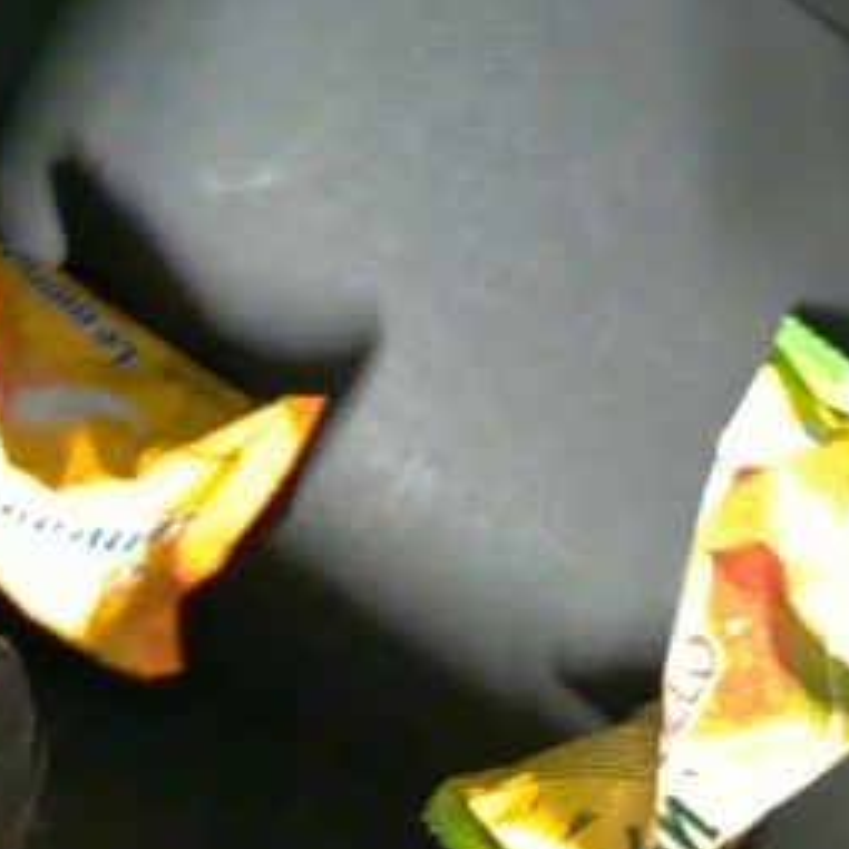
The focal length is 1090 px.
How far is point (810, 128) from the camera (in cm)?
18.4
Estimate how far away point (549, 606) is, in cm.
21.6
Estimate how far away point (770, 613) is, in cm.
17.7
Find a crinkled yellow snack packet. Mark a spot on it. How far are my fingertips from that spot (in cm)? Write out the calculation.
Where the fingertips would meet: at (526, 721), depth ≈ 9.5 cm
Crinkled yellow snack packet: at (88, 462), depth ≈ 17.8 cm
Forward = object depth - fingertip depth = 17.8 - 9.5 = 8.3 cm
Right of the fingertips ≈ -7.2 cm
Down from the fingertips ≈ -1.2 cm
Distance = √(forward² + right² + down²) = √(8.3² + (-7.2)² + (-1.2)²) = 11.1 cm
